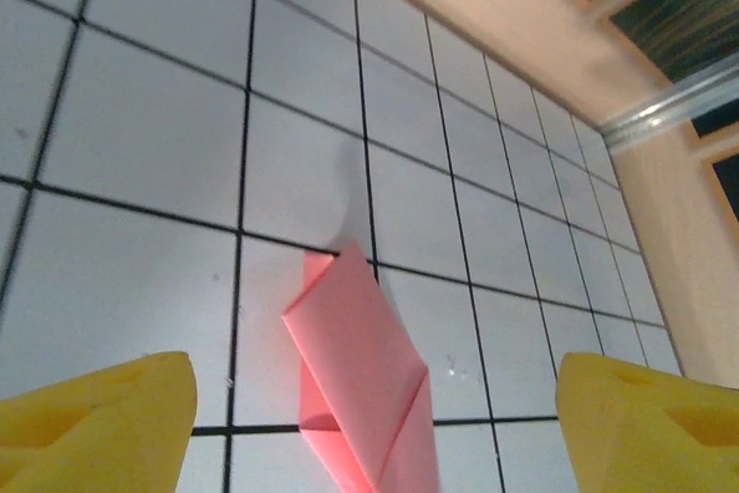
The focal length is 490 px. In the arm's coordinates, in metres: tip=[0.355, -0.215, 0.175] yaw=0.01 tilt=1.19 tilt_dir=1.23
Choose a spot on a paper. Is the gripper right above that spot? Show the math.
Paper: pixel (365, 381)
Going straight down, the gripper lands at: (111, 453)
Offset right in the image ≈ 0.117 m
Offset up in the image ≈ 0.044 m
Image right, in the arm's axes = (cos(yaw), sin(yaw)) = (cos(0.01), sin(0.01)) = (1.000, 0.010)
Image up, in the arm's axes = (-sin(yaw), cos(yaw)) = (-0.010, 1.000)
Move = offset right * image right + offset up * image up = 0.117 * (1.000, 0.010) + 0.044 * (-0.010, 1.000) = (0.117, 0.045) m
New position = tip + move = (0.355, -0.215) + (0.117, 0.045) = (0.472, -0.170) m
Length of the move = sqrt(0.117^2 + 0.045^2) = 0.125 m
Lined up (within 0.02 m)? 0.125 >= 0.02, so no
